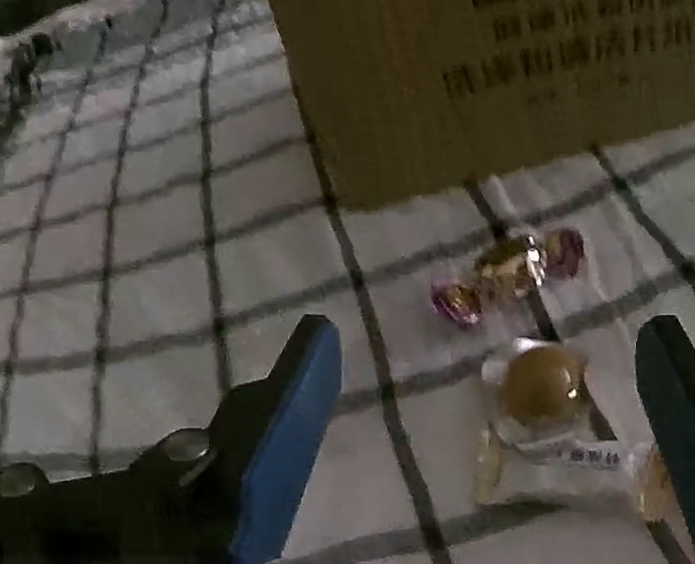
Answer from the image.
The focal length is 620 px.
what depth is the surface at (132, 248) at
0.299 m

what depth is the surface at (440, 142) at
0.238 m

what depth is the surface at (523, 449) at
0.171 m

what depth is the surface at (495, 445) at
0.177 m

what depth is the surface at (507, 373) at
0.183 m

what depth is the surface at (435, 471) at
0.185 m

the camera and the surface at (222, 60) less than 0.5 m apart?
yes

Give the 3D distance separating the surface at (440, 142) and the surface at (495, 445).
0.122 m

